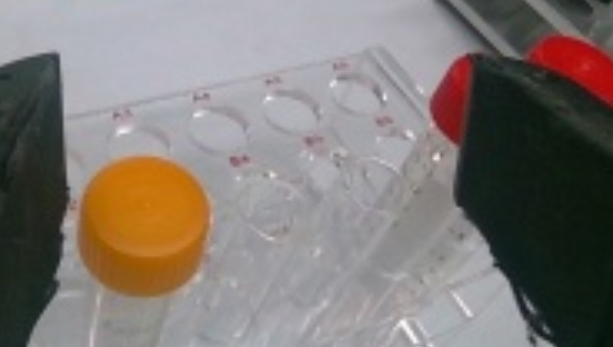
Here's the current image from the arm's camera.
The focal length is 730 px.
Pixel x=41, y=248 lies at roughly 3 in from the camera.
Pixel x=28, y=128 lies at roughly 3 in from the camera.
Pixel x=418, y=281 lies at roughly 8 in from the camera.
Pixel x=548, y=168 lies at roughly 4 in from the camera.
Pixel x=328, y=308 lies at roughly 7 in from the camera.
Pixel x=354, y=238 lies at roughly 7 in from the camera.
